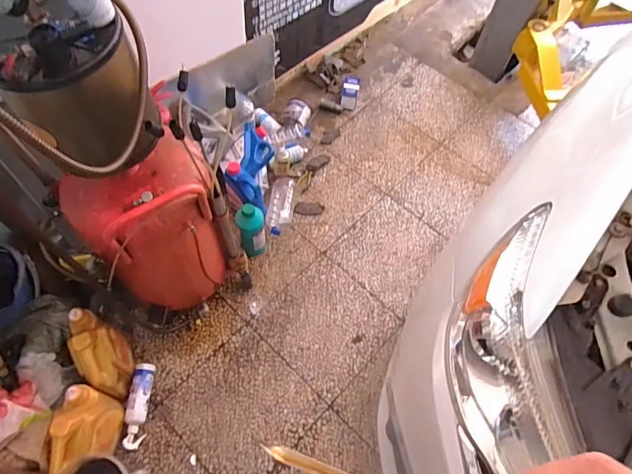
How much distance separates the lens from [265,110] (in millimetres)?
1928

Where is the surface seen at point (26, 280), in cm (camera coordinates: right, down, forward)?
(-86.6, 13.0, 125.3)

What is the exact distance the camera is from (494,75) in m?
2.078

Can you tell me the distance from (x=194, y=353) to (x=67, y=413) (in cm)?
43.2

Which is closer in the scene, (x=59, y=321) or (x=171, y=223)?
(x=171, y=223)

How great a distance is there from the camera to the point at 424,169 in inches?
72.43

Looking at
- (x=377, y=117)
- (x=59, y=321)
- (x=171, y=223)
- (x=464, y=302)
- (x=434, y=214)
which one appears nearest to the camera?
(x=464, y=302)

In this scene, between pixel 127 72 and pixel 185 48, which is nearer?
pixel 127 72

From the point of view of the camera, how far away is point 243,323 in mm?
1484

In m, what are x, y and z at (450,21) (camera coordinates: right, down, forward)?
(0.698, -1.125, 2.295)

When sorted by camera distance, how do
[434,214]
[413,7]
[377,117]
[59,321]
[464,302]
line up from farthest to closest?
[413,7] > [377,117] > [434,214] > [59,321] > [464,302]

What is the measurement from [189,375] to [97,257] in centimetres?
51.9

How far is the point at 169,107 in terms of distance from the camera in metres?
1.459

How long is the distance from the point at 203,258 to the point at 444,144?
120.4 centimetres

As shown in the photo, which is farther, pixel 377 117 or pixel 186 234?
pixel 377 117

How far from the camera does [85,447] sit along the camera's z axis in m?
1.079

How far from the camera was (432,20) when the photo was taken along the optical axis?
2287 mm

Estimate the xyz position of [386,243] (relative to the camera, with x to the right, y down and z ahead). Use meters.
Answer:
(0.267, 0.024, 1.662)

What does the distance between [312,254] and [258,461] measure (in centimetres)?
71.4

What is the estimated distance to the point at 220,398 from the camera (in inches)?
53.36

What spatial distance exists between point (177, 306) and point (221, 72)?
3.126 ft

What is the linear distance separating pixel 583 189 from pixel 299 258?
1093 mm

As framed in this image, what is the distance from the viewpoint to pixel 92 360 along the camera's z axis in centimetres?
116.2
